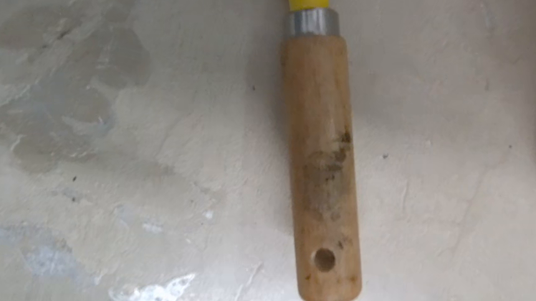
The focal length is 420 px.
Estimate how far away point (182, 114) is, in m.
0.142
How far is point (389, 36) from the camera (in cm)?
15.1
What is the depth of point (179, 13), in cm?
13.5
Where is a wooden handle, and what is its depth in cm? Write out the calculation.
Location: (316, 94)
Edge pixels: (290, 172), (354, 167)
Apparent span = √((354 - 290)² + (172 - 167)²) = 64 px
Real span ≈ 2.0 cm
Depth = focal length × real span / apparent span = 420 × 2.0 / 64 = 13.1 cm
